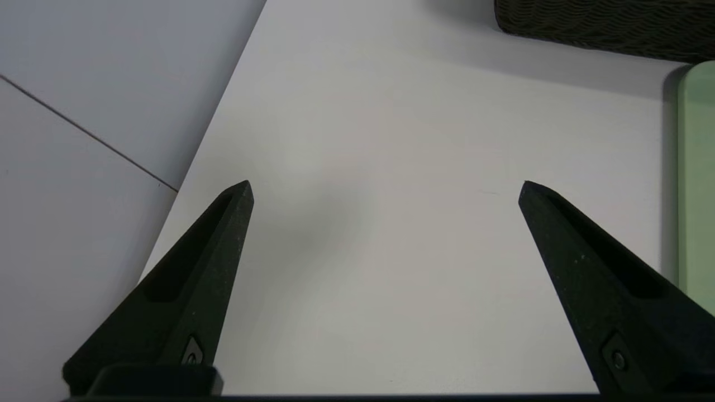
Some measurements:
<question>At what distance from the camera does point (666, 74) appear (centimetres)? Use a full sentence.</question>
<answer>In this image, the depth of point (666, 74) is roughly 34.3 centimeters.</answer>
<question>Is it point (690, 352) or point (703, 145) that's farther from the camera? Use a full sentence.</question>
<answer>When point (690, 352) and point (703, 145) are compared by camera distance, the farther is point (703, 145).</answer>
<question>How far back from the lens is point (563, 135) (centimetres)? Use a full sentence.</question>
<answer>Seen from the camera, point (563, 135) lies at a depth of 32.7 centimeters.</answer>
